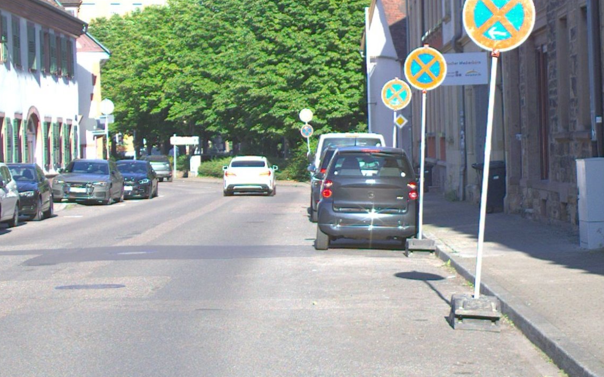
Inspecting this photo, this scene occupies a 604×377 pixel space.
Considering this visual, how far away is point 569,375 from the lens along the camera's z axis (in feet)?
42.6

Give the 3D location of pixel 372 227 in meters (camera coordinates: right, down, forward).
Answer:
(1.03, 0.57, 26.74)

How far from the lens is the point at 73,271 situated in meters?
23.2

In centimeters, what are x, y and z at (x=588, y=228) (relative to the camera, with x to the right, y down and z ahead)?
(427, 58, 2726)

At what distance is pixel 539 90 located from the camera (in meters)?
34.2

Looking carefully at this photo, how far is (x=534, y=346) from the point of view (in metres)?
14.7

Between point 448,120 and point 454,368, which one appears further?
point 448,120

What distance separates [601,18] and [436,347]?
13519 mm

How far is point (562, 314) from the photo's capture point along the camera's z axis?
619 inches

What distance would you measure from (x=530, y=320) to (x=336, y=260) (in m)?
7.95

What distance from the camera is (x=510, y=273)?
2018cm

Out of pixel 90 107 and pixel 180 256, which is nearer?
pixel 180 256

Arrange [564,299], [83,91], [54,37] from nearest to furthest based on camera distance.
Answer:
[564,299]
[54,37]
[83,91]

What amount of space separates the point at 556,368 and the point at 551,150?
20742 millimetres

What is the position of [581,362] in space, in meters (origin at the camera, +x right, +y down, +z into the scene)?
(1.93, 1.20, 12.63)

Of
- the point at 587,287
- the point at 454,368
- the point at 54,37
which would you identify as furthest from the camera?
the point at 54,37

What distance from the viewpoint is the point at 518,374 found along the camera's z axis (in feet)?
42.6

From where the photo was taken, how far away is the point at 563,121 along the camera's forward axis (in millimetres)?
32916

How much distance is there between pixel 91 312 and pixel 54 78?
163 ft

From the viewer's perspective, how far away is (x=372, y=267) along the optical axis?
2253 cm

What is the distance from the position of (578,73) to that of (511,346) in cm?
1526

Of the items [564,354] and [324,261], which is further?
[324,261]

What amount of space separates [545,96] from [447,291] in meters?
15.1
